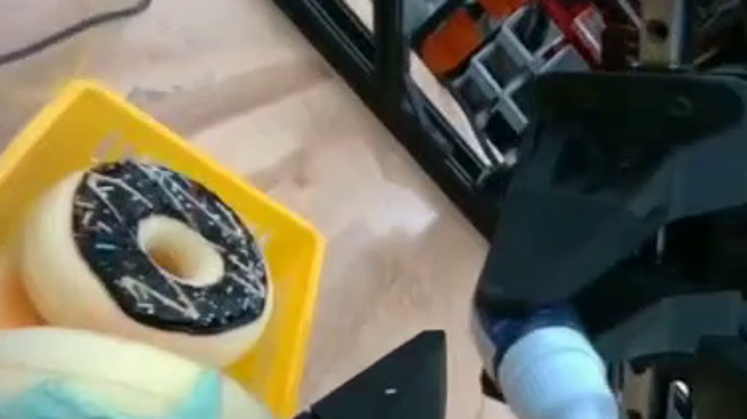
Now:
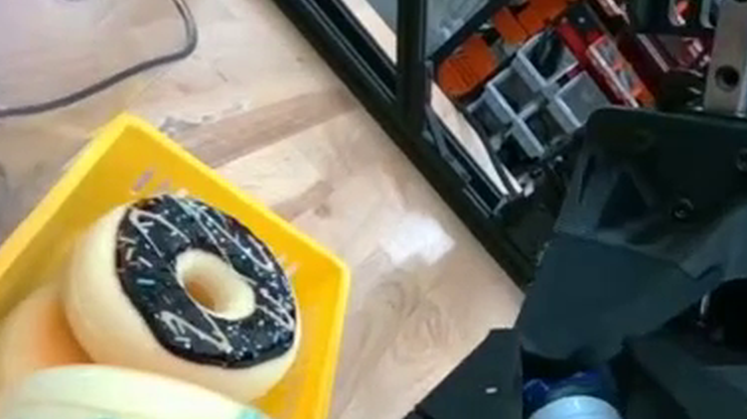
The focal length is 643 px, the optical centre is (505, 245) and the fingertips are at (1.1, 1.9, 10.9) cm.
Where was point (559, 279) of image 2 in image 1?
[518, 233]
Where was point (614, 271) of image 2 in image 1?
[567, 220]
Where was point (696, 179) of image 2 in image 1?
[637, 129]
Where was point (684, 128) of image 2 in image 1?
[623, 83]
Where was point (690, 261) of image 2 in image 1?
[636, 204]
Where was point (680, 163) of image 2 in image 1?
[621, 116]
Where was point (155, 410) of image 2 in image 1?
[109, 371]
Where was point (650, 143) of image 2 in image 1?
[594, 101]
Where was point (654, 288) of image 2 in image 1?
[604, 232]
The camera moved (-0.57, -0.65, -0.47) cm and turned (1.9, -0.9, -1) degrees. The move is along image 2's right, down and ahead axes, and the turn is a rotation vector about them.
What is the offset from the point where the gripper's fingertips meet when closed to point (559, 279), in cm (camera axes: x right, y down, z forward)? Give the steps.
Same point in image 1: (518, 233)
Lens distortion: small
Corrected for the turn = (518, 233) rotated by (-1.9, 0.9, 1) degrees = (528, 255)
Parallax in x = 528 - 559 = -31 px
Pixels from centre = 528 - 505 = 23 px
Depth = (focal length * move right - pixels from centre * move ahead) / parallax = (643 * (-0.57) - 23 * (-0.47)) / (-31) = (-366.51 - (-10.81)) / (-31) = -355.7 / (-31) = 11.5 cm
Right of the camera = (x - centre x) * depth / focal length = (559 - 505) * 11.5 / 643 = 1.0 cm
Down from the camera = (y - centre y) * depth / focal length = (279 - 245) * 11.5 / 643 = 0.6 cm
From the fingertips = (right, down, depth) - fingertips = (1.0, 0.6, 11.5) - (1.1, 1.9, 10.9) = (-0.1, -1.3, 0.6) cm
Would closing now pinch that exact spot? maybe
